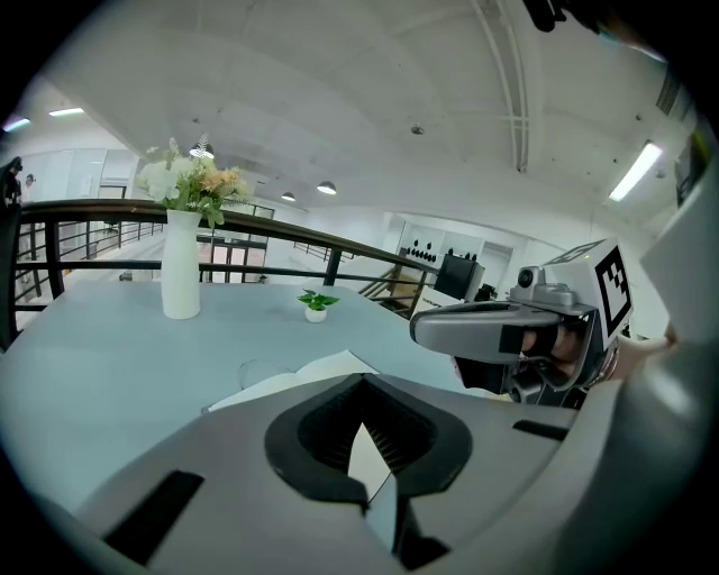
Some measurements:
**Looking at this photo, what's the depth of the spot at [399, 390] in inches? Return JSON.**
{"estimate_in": 3.3}

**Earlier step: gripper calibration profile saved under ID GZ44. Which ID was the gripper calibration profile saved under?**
It was saved under GZ44.

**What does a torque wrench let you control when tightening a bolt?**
The torque applied to it.

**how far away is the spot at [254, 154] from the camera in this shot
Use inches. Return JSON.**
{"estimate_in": 145.9}

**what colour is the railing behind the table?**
The railing is dark, mostly black or dark brown.

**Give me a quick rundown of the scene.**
A gripper's jaws are in the foreground over a table holding flowers, a small potted plant and what looks like an open book or loose paper. A second handheld gripper with a black-and-white marker is on the right. Behind the table there's a railing and a bright indoor space with ceiling lights.

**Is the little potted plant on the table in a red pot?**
No, the little plant's pot is white.

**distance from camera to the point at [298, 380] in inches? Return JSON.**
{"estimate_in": 10.1}

